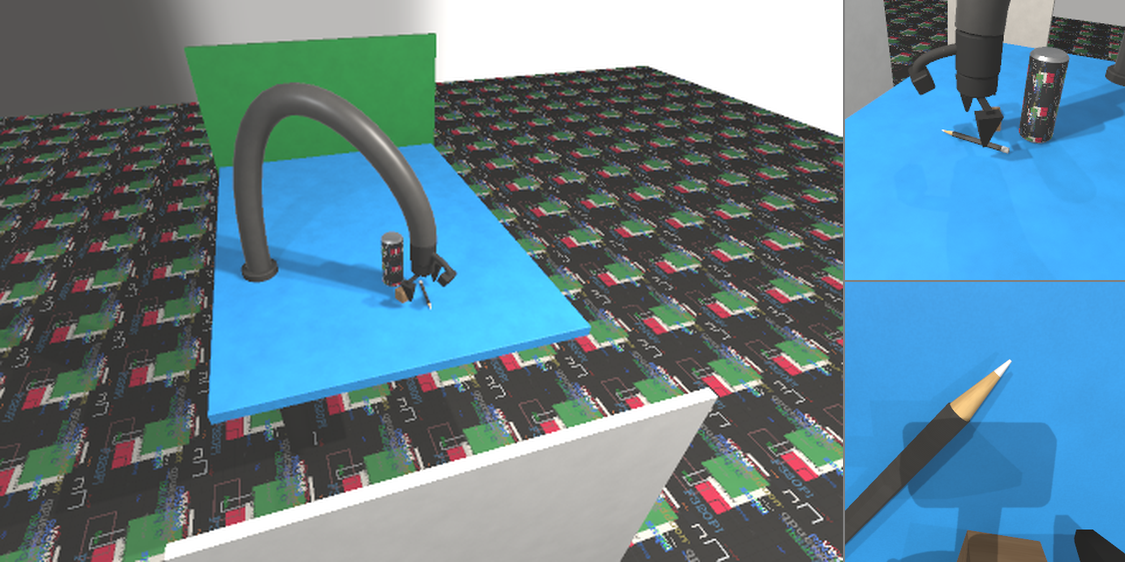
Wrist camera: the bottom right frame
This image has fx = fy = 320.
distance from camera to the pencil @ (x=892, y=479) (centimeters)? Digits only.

9.4

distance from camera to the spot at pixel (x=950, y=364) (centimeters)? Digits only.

8.9

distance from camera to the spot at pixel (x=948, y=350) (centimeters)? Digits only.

8.7

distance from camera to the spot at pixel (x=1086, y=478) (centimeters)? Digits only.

11.2

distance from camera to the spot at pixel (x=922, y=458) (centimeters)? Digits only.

9.2

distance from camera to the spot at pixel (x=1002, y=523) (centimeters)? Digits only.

11.7

